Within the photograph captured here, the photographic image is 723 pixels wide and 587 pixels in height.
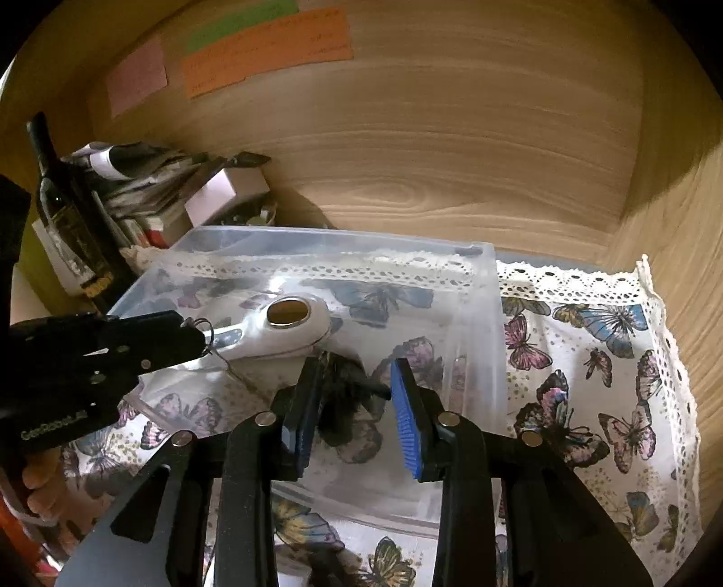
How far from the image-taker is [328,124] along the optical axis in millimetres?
244

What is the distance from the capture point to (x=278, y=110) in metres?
0.239

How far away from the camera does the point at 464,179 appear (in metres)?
0.254

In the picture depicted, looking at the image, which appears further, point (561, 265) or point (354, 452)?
point (561, 265)

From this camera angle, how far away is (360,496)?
0.427ft

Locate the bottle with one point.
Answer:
(68, 217)

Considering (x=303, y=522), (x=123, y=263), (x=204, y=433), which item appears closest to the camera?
(x=303, y=522)

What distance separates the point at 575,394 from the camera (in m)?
0.150

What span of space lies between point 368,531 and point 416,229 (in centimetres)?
29.3

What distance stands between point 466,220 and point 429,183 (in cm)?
6.0

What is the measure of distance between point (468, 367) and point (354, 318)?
98mm

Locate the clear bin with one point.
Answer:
(339, 237)

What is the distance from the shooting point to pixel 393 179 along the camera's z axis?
275 millimetres

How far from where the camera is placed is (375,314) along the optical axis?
229 mm

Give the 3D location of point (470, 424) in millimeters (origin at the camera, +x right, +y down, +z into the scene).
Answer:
(35, 38, 74)

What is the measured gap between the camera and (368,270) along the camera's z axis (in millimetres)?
260

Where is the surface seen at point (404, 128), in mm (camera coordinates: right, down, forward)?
(49, -168, 232)

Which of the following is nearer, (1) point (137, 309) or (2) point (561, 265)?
(1) point (137, 309)

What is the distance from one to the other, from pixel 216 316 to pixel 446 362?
0.684 ft
